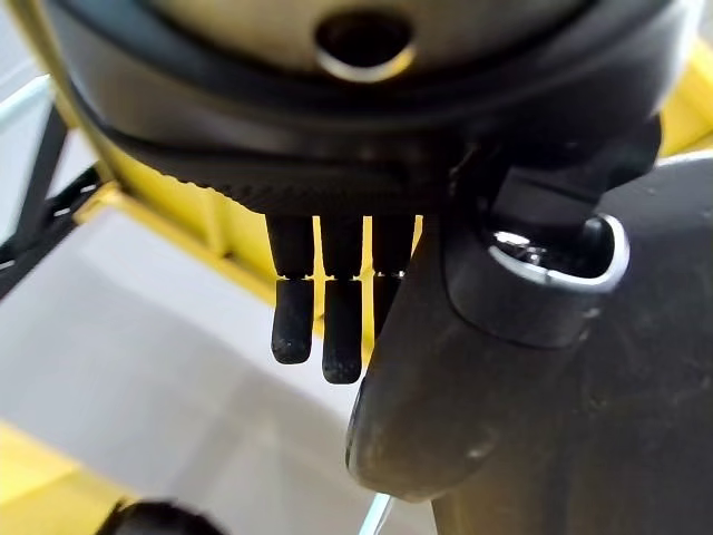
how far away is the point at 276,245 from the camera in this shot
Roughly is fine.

Roughly 14 cm.

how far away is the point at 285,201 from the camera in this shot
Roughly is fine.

Roughly 8 cm.

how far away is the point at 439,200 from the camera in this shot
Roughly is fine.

Roughly 6 cm.

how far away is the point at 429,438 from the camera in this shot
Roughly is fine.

Roughly 9 cm.

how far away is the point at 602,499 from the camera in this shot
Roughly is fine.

Roughly 15 cm.

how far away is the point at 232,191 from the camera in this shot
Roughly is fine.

Roughly 7 cm.

